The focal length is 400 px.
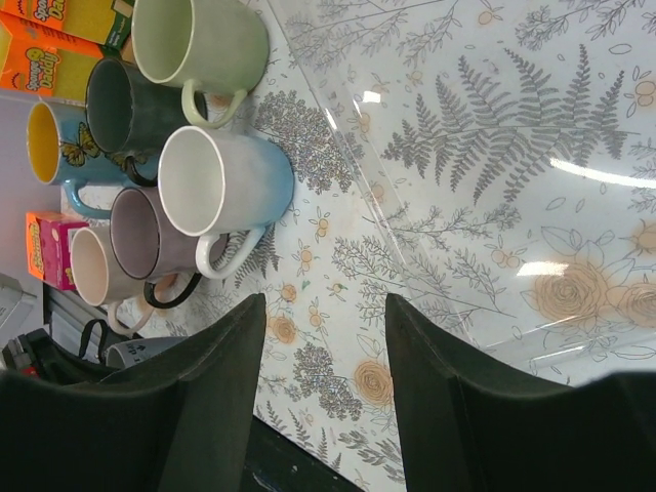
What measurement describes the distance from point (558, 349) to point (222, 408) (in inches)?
9.78

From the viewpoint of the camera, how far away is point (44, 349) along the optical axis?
29.2 centimetres

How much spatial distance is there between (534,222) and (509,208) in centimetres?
1.8

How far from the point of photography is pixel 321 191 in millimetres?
358

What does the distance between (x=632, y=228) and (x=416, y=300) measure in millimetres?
148

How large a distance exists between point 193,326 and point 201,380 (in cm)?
44.5

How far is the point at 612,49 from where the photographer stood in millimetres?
229

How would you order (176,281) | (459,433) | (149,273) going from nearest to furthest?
(459,433) → (149,273) → (176,281)

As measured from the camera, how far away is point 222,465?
91 mm

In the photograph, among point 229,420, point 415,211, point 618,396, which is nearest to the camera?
point 618,396

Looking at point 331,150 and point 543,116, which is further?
point 331,150

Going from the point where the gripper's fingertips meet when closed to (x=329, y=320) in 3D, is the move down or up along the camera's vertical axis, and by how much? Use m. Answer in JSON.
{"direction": "down", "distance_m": 0.045}

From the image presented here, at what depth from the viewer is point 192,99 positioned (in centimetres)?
32.9

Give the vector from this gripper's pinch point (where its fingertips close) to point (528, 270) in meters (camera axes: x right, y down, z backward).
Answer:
(0.136, -0.006, -0.119)

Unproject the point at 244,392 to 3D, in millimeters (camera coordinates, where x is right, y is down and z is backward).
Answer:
(-23, 39, -111)

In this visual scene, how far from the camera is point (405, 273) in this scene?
321 millimetres

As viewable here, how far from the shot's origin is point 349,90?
1.086ft

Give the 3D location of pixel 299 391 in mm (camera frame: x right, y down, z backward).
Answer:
(-29, 140, -402)

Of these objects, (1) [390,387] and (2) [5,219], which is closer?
(1) [390,387]

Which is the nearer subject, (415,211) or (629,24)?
(629,24)

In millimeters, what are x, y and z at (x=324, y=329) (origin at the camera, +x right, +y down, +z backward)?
(-4, 73, -375)

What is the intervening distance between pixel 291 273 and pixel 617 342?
26.0 cm

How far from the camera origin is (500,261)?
0.913 feet

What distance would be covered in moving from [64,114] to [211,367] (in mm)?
428

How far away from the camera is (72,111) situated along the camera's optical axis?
40.7 cm

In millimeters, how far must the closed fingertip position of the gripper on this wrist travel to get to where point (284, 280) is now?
250

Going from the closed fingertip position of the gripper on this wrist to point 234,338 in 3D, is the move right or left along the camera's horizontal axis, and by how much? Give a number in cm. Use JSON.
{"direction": "left", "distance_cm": 2.2}
